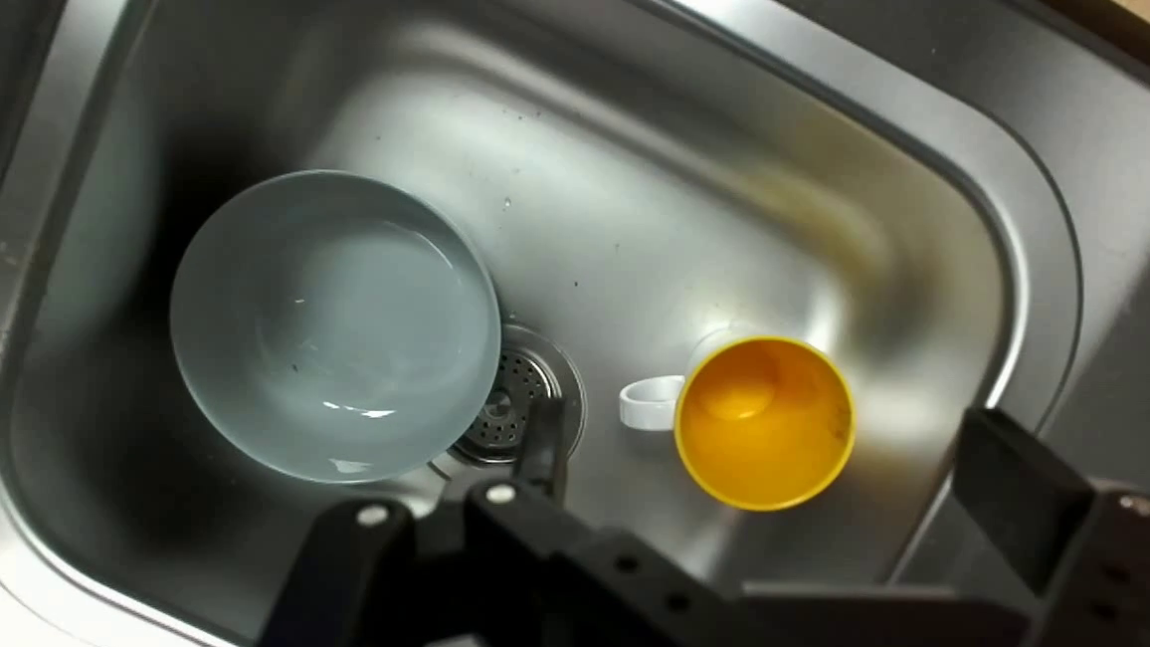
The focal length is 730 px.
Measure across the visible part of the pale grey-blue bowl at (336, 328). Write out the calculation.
Real span ≈ 18.1 cm
Edge pixels: (216, 211), (451, 445)
Span in pixels = sqrt((451 - 216)^2 + (445 - 211)^2) = 332 px
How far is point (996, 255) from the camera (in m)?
0.337
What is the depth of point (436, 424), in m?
0.455
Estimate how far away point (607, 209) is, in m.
0.462
